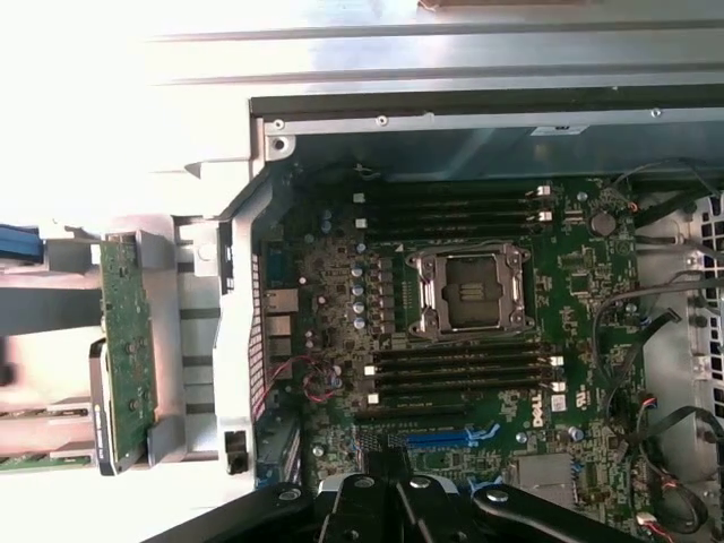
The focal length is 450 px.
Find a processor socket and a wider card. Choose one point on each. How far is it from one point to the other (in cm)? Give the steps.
Processor socket: pixel (470, 292), depth ≈ 36.1 cm
Wider card: pixel (127, 339), depth ≈ 31.5 cm
Difference in the image plane ≈ 25.7 cm
Depth difference = 36.1 - 31.5 = 4.6 cm
Total distance = √(difference in the image plane² + depth difference²) = √(25.7² + 4.6²) = 26.1 cm
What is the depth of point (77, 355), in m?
0.363
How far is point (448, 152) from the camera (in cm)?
29.3
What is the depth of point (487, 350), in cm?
36.0
